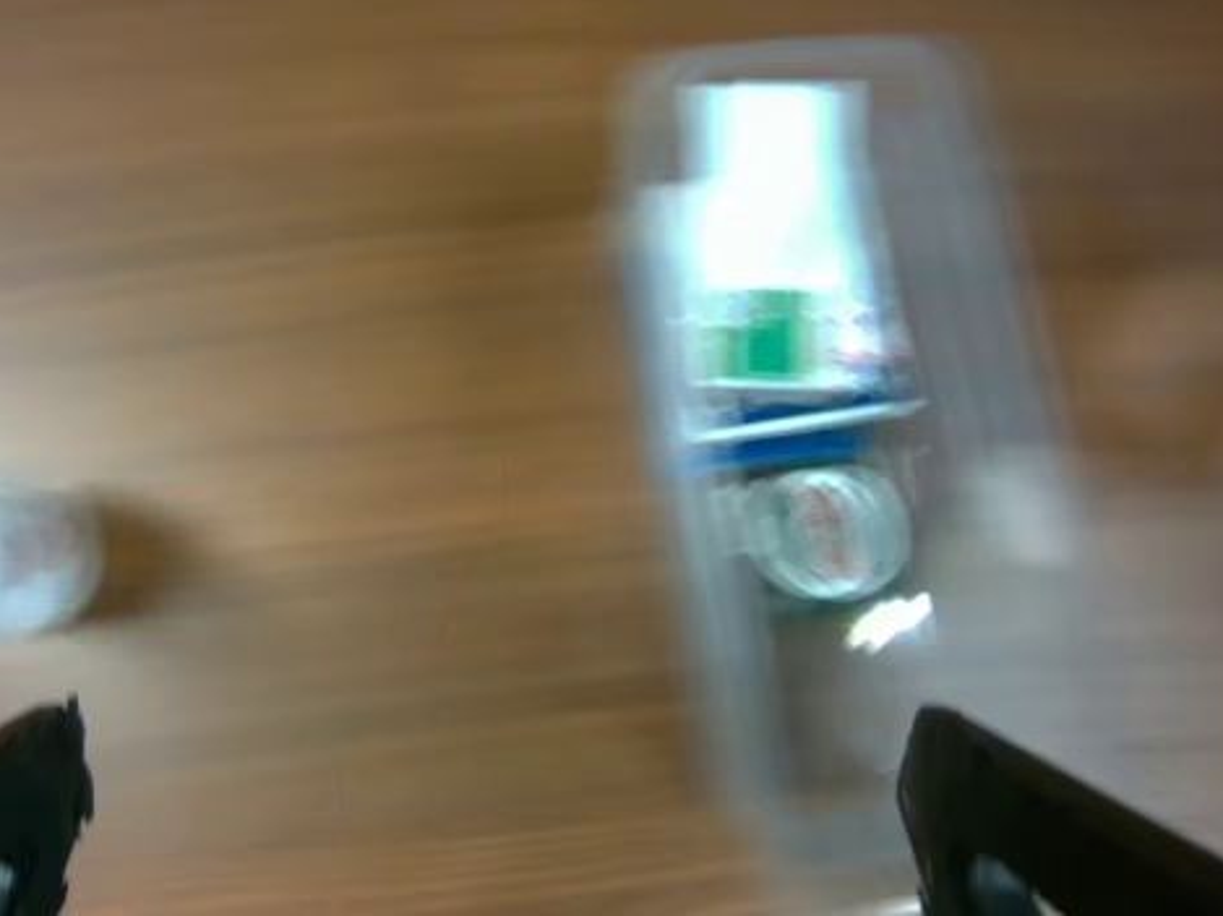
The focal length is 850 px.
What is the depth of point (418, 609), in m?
0.380
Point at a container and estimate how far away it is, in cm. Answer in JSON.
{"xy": [867, 476], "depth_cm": 37.9}
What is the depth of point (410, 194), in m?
0.417
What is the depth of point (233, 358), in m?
0.397
